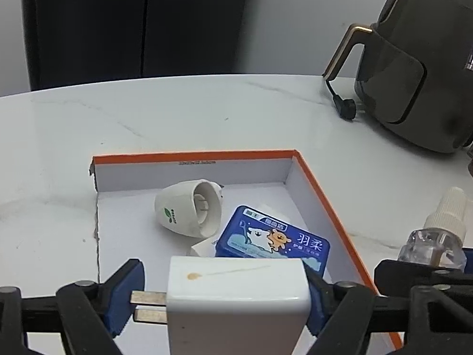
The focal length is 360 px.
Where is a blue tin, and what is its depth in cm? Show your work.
Position in the image: (275, 239)
Opposite edges: (223, 229), (330, 249)
Size in pixels = sqrt((330 - 223)**2 + (249 - 229)**2) = 109 px
True size ~ 9.3 cm
Depth = focal length * true size / size in pixels = 360 * 9.3 / 109 = 30.7 cm
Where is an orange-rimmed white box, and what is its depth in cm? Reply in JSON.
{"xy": [194, 158], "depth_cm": 37.7}
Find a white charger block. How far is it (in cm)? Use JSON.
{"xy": [237, 306], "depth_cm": 11.0}
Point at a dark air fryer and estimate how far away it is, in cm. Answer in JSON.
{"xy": [441, 65], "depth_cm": 44.7}
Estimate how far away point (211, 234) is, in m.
0.331
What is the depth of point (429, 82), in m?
0.463
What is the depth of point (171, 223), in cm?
32.7
